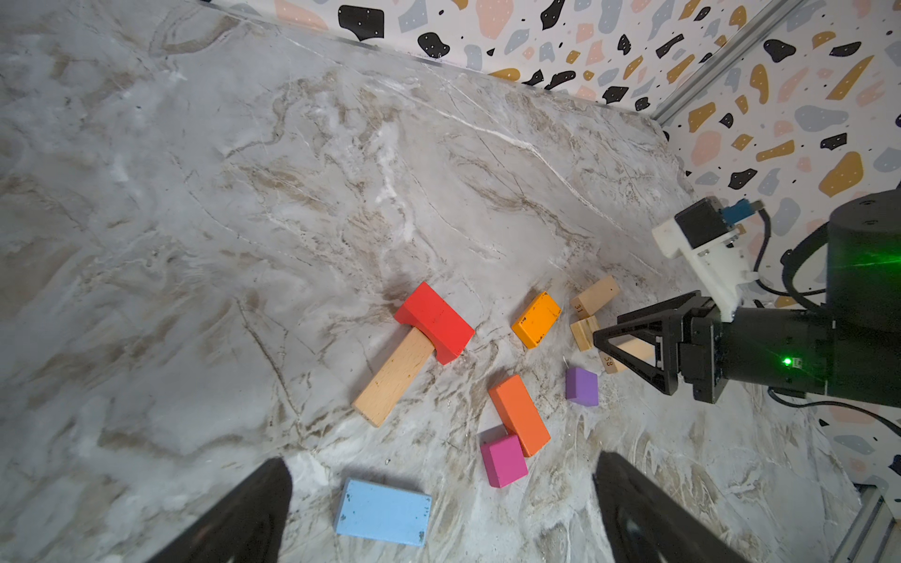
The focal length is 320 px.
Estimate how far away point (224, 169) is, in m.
0.264
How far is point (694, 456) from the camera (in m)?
0.373
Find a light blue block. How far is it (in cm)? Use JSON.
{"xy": [382, 511], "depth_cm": 21.3}
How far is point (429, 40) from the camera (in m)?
0.441
